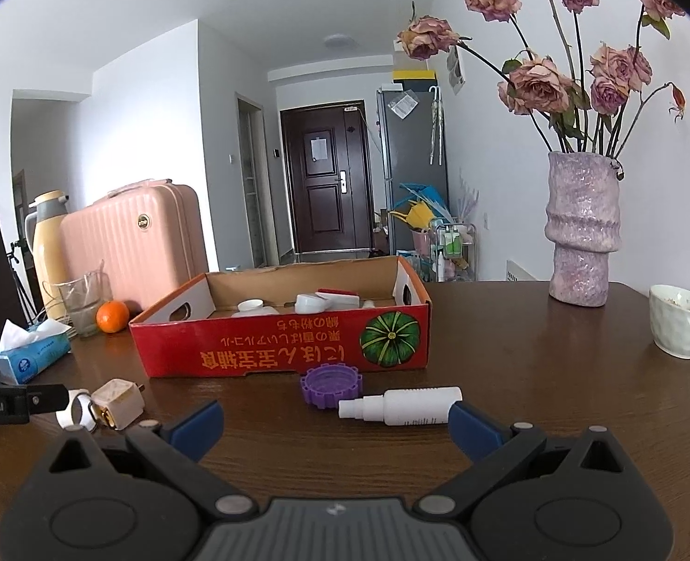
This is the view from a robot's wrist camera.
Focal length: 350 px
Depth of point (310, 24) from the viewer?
278.7 centimeters
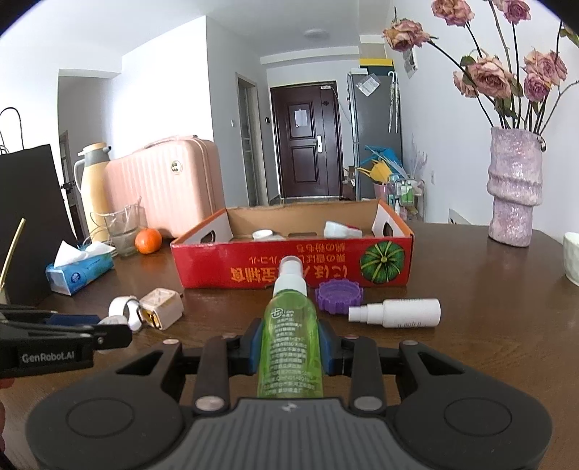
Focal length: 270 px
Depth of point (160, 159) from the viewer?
52.3 centimeters
